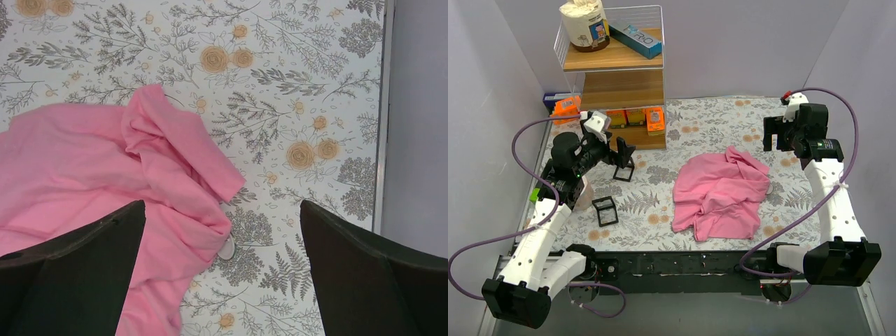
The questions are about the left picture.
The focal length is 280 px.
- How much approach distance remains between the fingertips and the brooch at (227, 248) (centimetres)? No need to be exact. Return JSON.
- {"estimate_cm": 8}
